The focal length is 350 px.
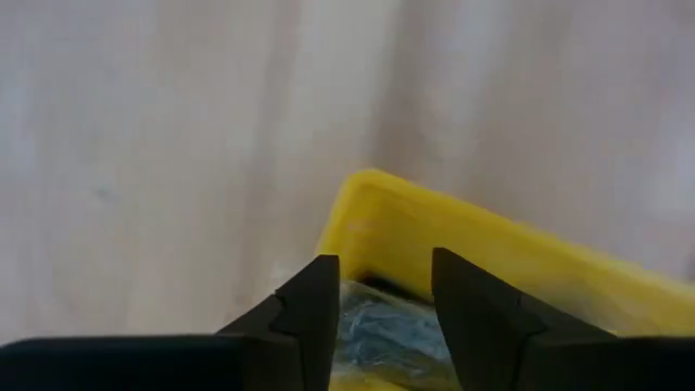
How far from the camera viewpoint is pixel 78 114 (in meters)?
0.147

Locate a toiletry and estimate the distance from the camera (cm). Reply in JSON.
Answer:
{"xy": [379, 332], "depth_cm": 14.5}

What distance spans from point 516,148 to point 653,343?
148 millimetres

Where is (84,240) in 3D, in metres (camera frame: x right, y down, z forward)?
(-0.120, 0.019, 0.157)

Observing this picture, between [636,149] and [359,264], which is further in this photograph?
[636,149]

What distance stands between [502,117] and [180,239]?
160 millimetres

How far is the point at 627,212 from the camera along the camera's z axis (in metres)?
0.183

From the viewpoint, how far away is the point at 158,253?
0.528 ft

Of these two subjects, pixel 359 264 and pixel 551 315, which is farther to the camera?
pixel 359 264

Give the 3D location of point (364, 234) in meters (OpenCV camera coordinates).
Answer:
(0.006, 0.015, 0.152)

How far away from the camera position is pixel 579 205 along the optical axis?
0.587ft

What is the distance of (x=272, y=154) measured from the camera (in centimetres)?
15.8

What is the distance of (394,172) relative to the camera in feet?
0.541

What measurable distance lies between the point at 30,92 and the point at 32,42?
0.020m

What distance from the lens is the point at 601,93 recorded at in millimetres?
169

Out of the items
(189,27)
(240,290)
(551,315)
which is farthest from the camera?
(240,290)

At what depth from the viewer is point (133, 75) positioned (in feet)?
0.479

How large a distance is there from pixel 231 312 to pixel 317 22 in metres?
0.139
